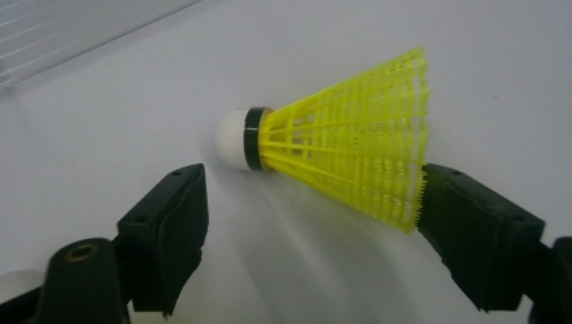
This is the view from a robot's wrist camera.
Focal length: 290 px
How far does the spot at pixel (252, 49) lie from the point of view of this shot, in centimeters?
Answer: 15.7 centimeters.
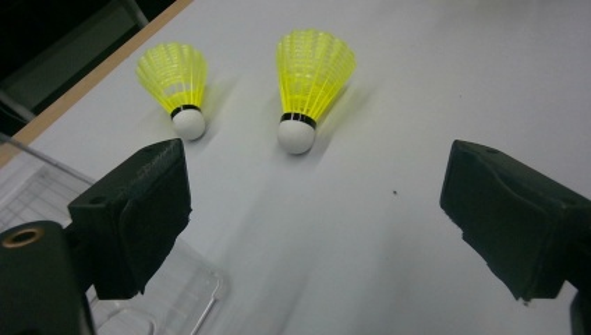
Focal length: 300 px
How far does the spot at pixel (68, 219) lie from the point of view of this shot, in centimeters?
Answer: 24.1 centimeters.
